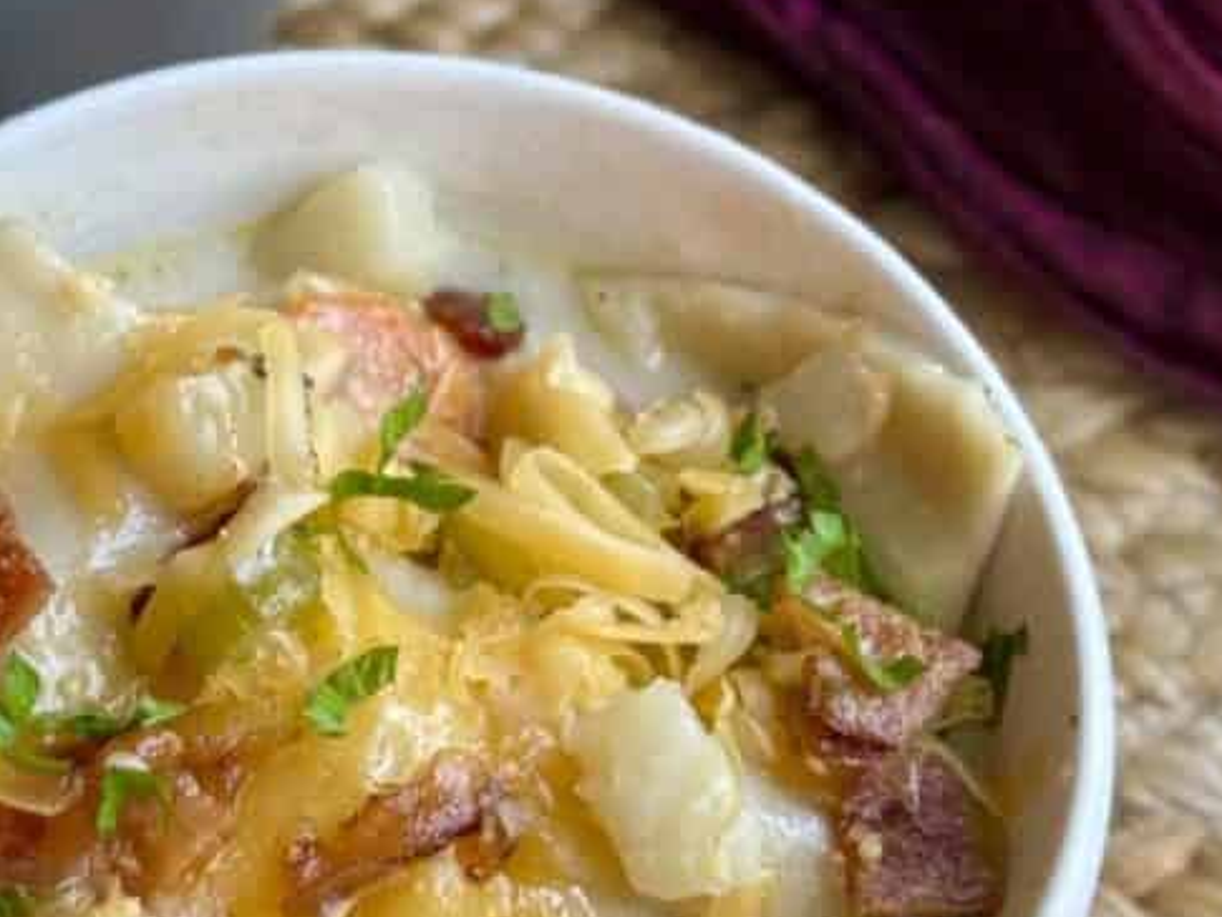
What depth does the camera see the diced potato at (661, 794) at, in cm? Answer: The depth is 42.5 cm.
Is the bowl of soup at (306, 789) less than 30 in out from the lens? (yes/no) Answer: yes
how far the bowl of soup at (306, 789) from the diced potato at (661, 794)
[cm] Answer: 2.7 cm or so.
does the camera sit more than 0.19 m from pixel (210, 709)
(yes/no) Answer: yes
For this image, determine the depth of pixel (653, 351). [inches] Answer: Around 18.8 in.
